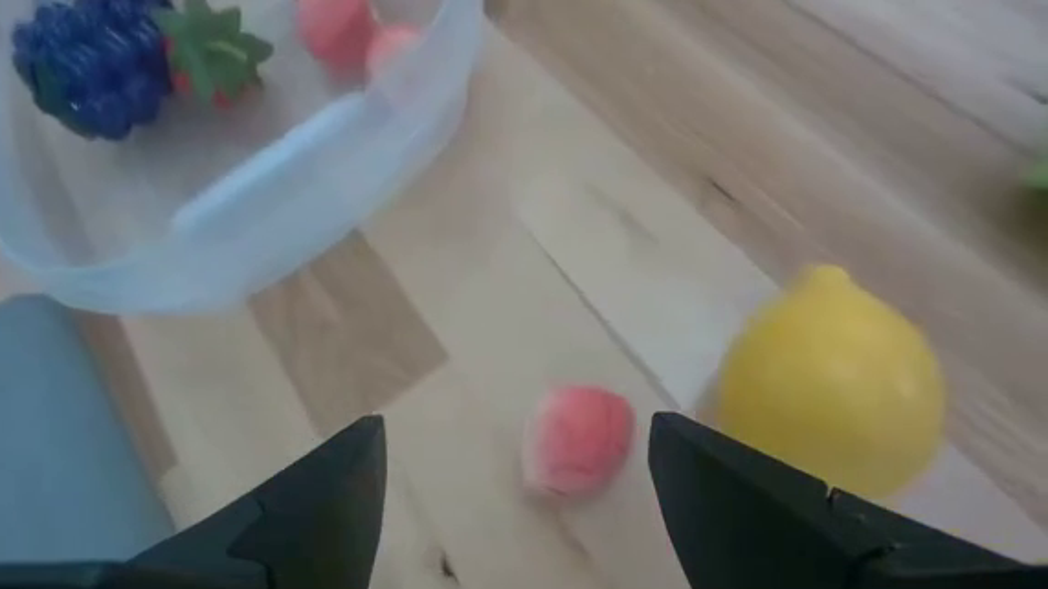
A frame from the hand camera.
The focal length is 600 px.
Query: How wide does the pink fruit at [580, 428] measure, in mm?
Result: 25 mm.
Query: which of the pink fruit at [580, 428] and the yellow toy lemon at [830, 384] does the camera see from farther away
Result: The pink fruit.
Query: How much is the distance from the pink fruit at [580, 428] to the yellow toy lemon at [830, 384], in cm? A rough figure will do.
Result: 5 cm.
